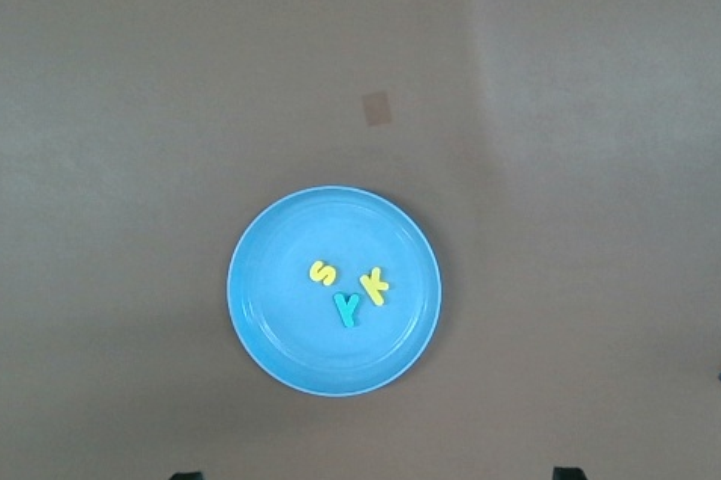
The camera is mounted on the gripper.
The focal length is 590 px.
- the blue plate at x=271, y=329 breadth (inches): 8
